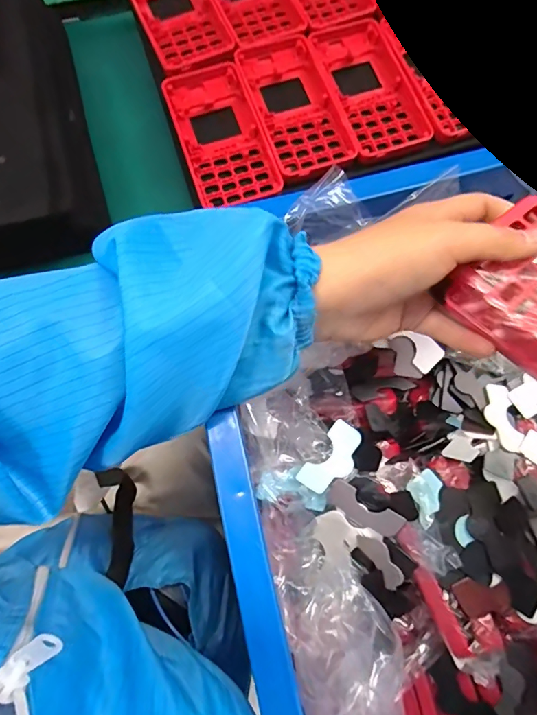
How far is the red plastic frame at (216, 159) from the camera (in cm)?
33.1
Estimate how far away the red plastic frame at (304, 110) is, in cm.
33.7
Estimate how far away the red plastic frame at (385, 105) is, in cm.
34.4
